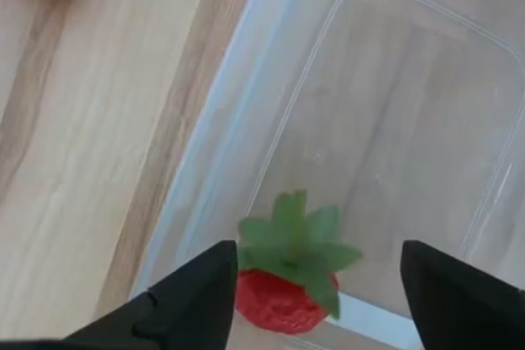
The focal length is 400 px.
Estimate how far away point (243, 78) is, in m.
0.135
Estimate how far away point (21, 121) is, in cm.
12.8
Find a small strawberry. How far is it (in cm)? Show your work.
Position in the image: (292, 255)
Edges: (295, 334), (302, 190)
Size in pixels = sqrt((302 - 295)^2 + (334 - 190)^2) = 144 px
True size ≈ 4.9 cm
Depth = focal length * true size / size in pixels = 400 * 4.9 / 144 = 13.6 cm
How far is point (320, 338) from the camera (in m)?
0.147
